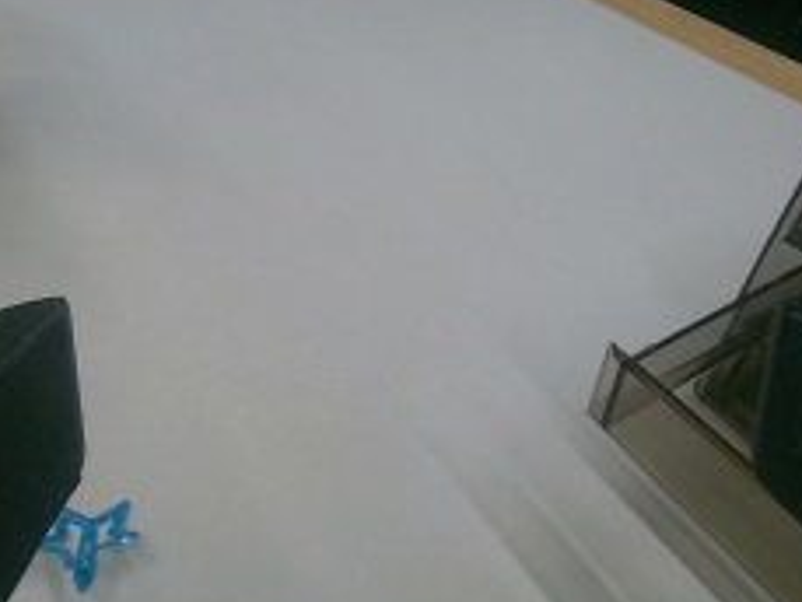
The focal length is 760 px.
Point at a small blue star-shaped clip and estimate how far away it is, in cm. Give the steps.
Location: (106, 533)
Edges: (64, 560), (123, 501)
Size in the image = √((123 − 64)² + (560 − 501)²) = 83 px
True size ≈ 2.2 cm
Distance from the camera = focal length × true size ÷ size in the image = 760 × 2.2 ÷ 83 = 20.1 cm
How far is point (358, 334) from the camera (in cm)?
28.1
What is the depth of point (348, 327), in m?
0.284
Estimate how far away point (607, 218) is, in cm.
34.3
